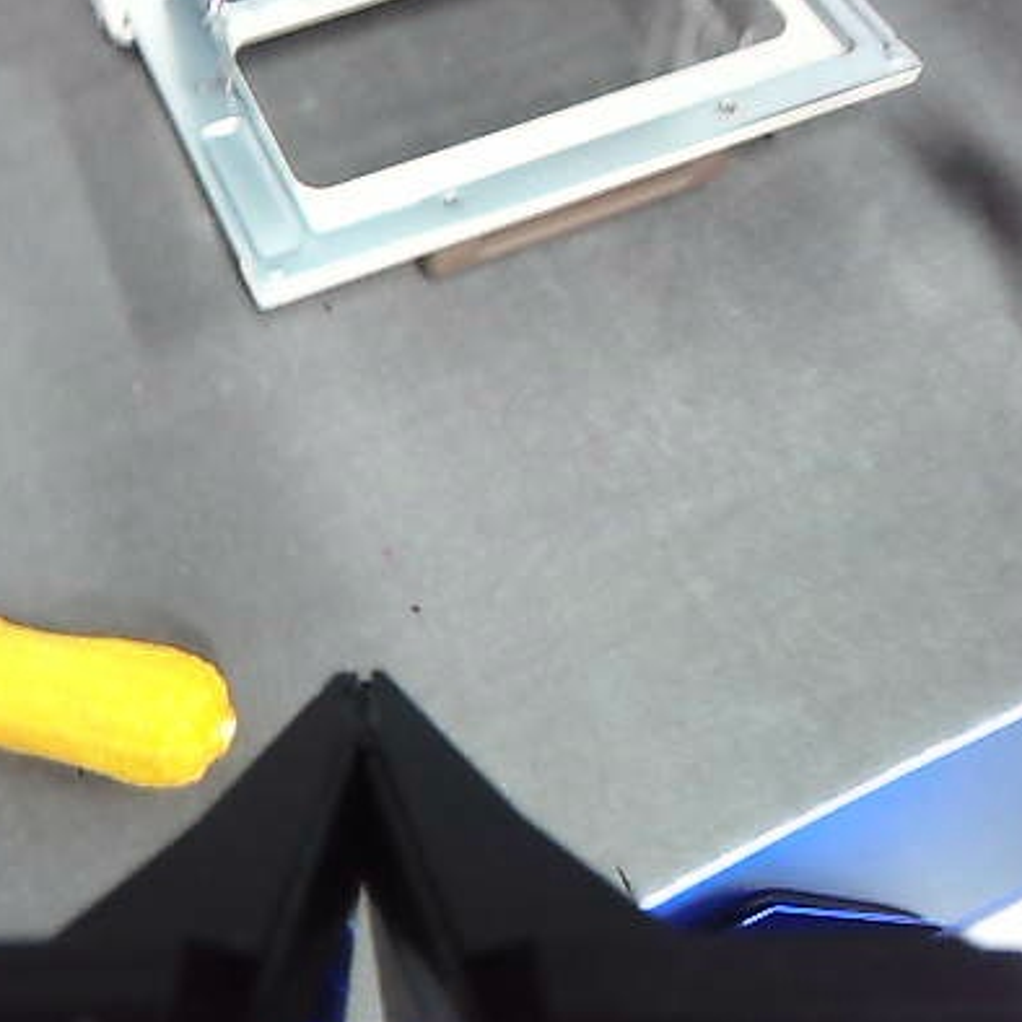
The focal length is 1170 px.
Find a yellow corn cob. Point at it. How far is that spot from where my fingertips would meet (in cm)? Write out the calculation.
Where the fingertips would meet: pixel (368, 756), depth ≈ 12.3 cm
Yellow corn cob: pixel (136, 712), depth ≈ 38.0 cm
Ahead = object depth - fingertip depth = 38.0 - 12.3 = 25.7 cm
Right of the fingertips ≈ -7.3 cm
Down from the fingertips ≈ 4.7 cm
Straight-line distance = sqrt(ahead^2 + right^2 + down^2) = sqrt(25.7^2 + (-7.3)^2 + 4.7^2) = 27.1 cm
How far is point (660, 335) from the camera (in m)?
0.48
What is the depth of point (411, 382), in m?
0.48
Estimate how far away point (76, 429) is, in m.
0.47
